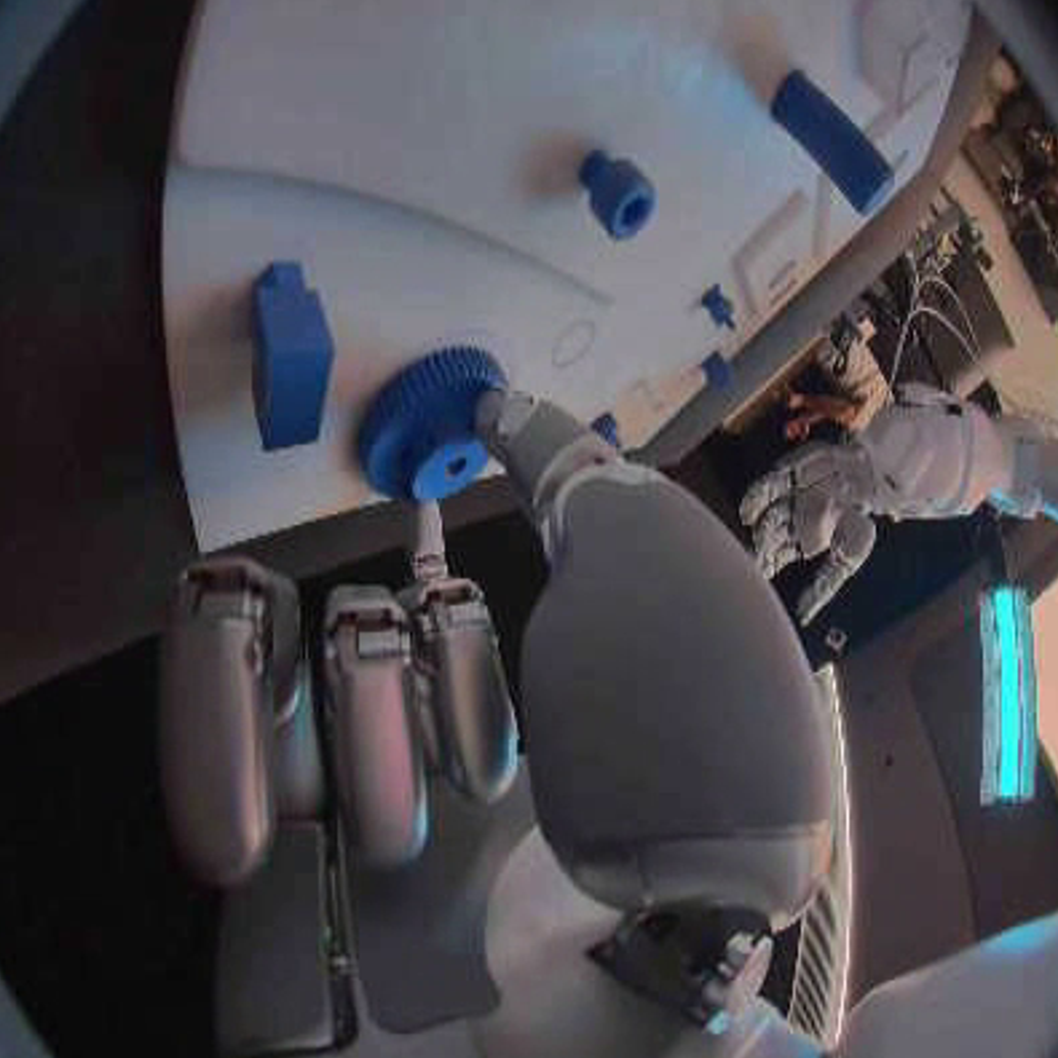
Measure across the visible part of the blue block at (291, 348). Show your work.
Actual size ≈ 3.3 cm
Opposite edges: (288, 260), (296, 445)
Apparent size = √((296 - 288)² + (445 - 260)²) = 185 px
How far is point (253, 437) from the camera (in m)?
0.090
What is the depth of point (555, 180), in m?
0.076
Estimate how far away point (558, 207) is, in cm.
8.4
